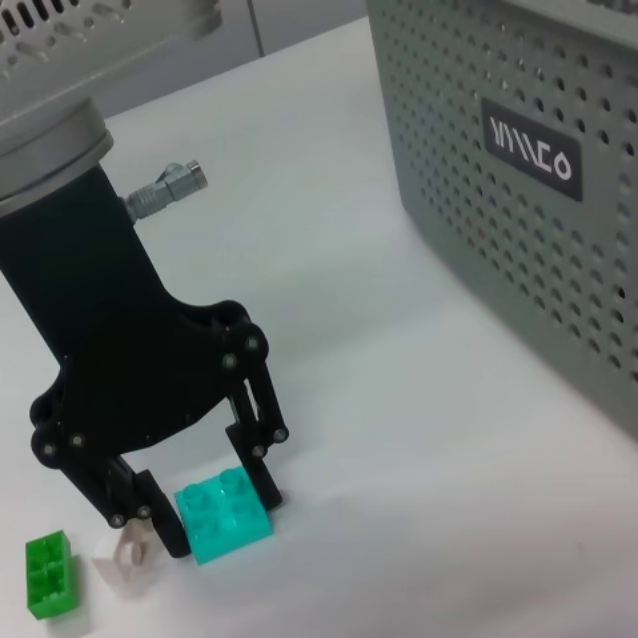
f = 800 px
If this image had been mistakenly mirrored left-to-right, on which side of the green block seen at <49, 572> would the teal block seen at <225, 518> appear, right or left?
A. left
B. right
A
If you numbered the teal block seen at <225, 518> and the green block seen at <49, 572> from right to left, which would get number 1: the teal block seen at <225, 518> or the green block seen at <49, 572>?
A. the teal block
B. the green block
A
